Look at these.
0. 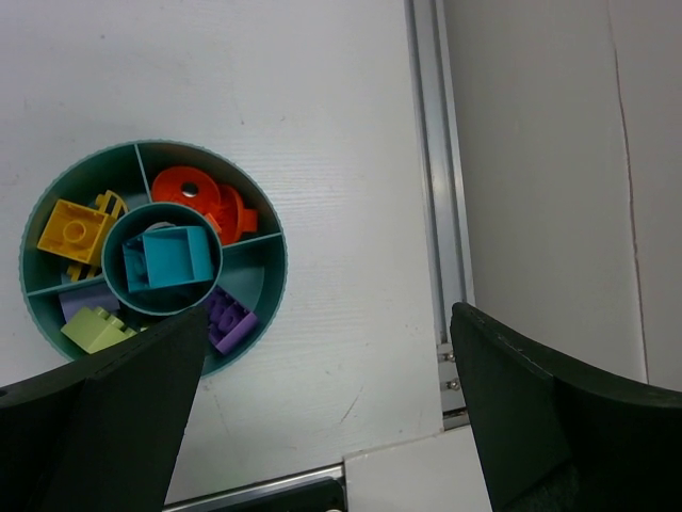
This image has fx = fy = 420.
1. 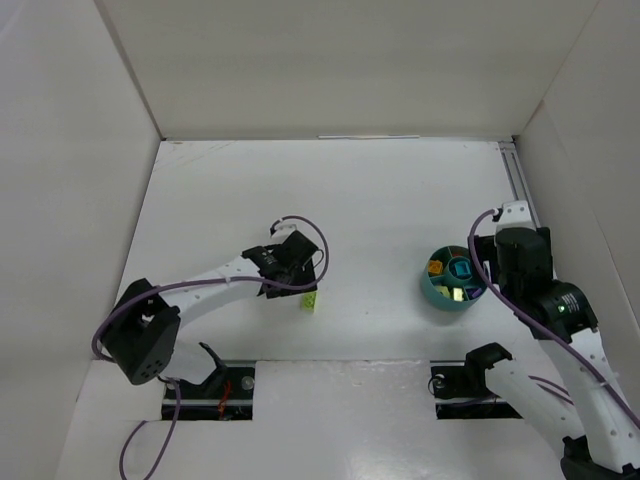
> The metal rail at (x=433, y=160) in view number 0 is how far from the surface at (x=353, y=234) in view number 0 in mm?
129
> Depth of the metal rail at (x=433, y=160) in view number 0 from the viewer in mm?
446
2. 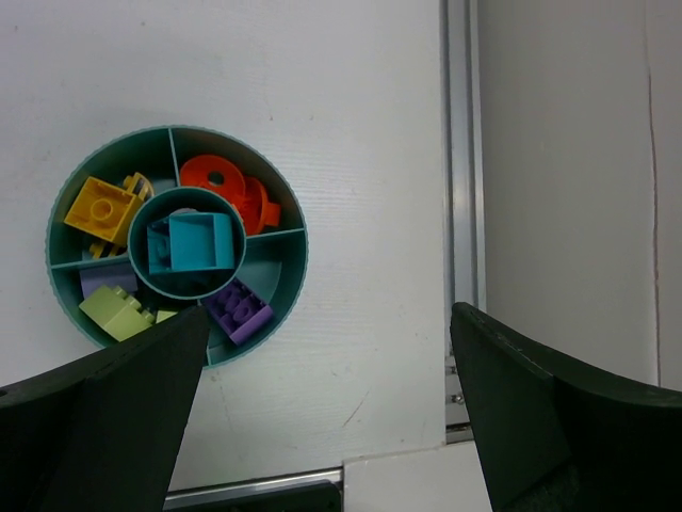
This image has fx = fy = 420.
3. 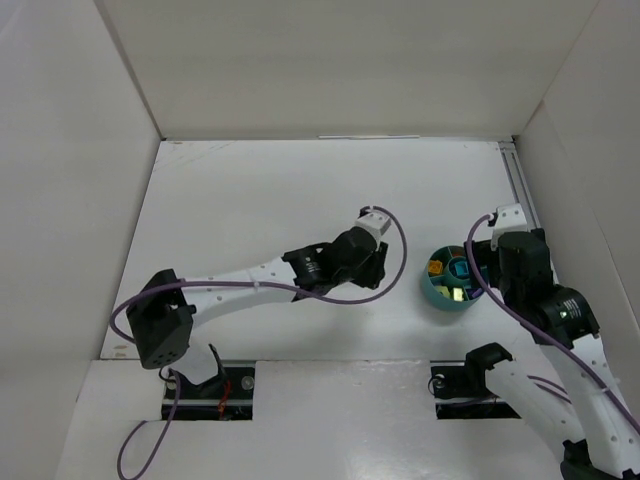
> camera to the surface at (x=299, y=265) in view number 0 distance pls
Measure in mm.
375
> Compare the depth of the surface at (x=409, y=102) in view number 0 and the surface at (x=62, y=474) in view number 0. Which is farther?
surface at (x=409, y=102) in view number 0
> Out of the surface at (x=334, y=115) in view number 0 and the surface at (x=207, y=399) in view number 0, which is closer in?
surface at (x=207, y=399) in view number 0
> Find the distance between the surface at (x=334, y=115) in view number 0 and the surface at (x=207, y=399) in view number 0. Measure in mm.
274
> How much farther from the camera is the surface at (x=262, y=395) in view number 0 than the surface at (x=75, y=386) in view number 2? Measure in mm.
278
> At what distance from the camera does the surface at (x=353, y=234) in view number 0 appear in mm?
395
